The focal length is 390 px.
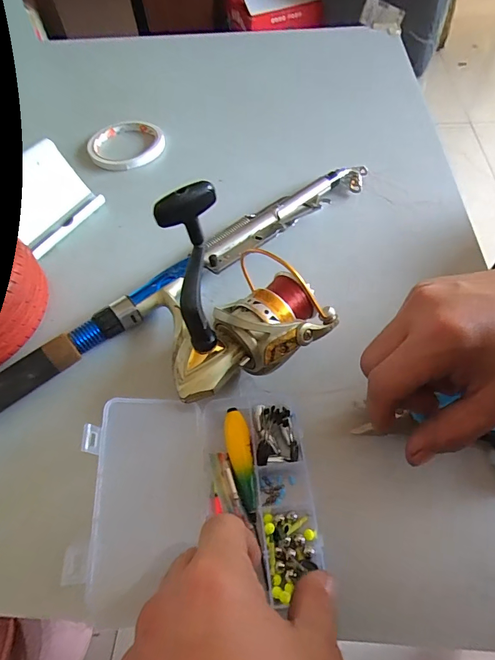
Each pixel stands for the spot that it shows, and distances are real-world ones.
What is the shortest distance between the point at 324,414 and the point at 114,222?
285 mm

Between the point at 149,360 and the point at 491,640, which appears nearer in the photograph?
the point at 491,640

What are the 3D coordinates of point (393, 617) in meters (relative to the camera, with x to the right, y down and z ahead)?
(0.082, 0.162, 0.220)

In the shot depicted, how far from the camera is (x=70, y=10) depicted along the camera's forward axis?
4.677ft

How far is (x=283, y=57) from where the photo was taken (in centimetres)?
65.9

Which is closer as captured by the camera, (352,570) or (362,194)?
(352,570)

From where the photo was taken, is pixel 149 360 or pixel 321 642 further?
pixel 149 360

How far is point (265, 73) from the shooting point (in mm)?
699

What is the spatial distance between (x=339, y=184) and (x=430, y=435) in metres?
0.290

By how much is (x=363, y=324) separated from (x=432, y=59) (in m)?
1.403

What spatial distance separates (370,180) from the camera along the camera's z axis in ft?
1.380

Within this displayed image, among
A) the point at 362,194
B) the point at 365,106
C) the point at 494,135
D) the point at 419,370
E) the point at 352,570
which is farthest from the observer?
the point at 494,135

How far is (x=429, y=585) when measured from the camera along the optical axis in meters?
0.229

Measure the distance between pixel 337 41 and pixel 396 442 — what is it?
64.2 cm

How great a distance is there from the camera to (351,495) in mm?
259

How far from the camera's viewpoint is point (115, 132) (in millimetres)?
483

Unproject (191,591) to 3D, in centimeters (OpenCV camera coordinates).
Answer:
(-1.9, 9.0, 13.5)

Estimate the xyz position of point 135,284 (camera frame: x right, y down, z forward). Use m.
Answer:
(-0.109, -0.045, 0.382)

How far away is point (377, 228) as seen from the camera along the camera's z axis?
0.377 m

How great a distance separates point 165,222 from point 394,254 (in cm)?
21.6

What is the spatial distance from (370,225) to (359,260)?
4.8 cm

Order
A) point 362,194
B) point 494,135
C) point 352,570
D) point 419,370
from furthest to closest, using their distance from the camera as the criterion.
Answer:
point 494,135 > point 362,194 > point 352,570 > point 419,370

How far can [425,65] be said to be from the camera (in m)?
1.306
